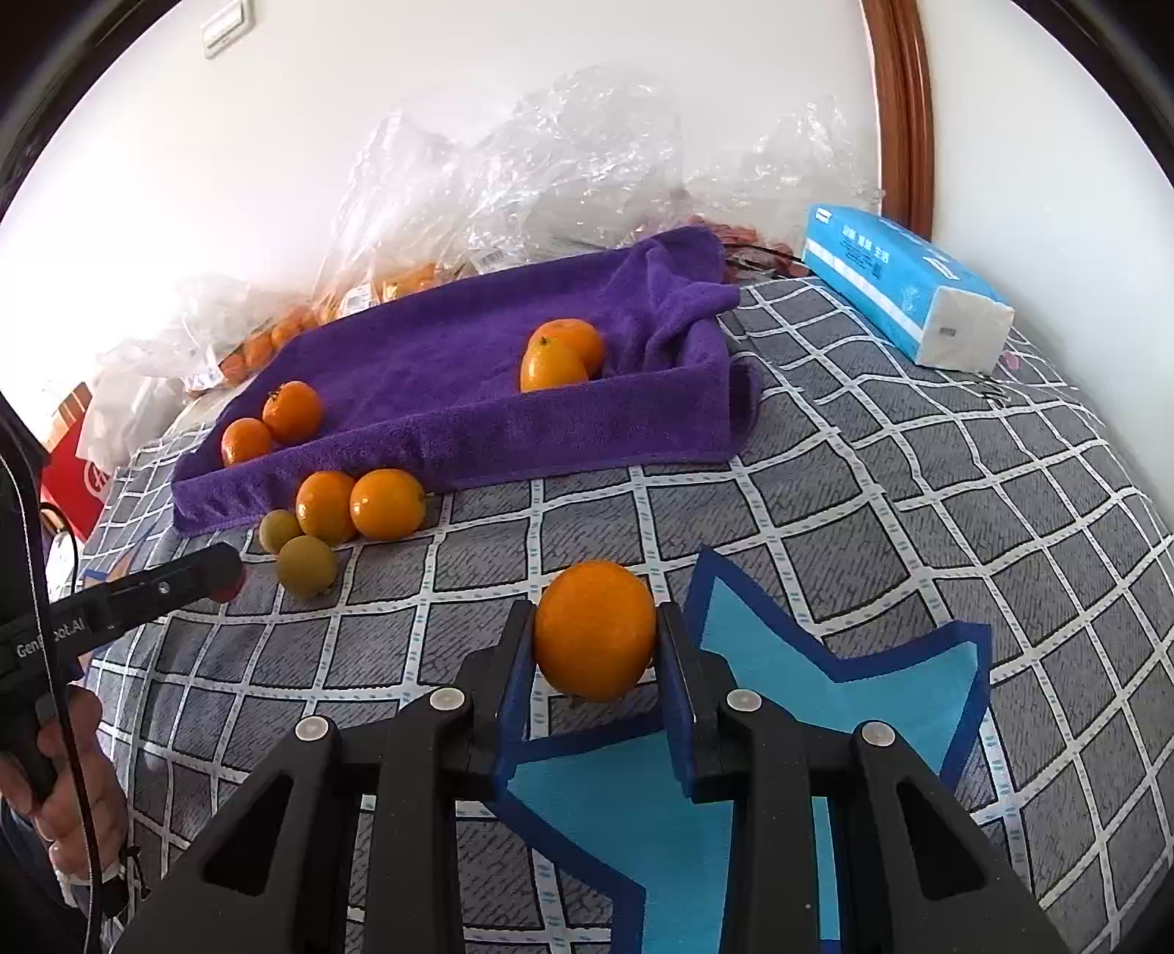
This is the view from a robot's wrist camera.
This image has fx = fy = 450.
[request] How much jaw opening does the orange seen at x=596, y=614 require? No need to be exact.
[reply] About 29 millimetres, judging by the image.
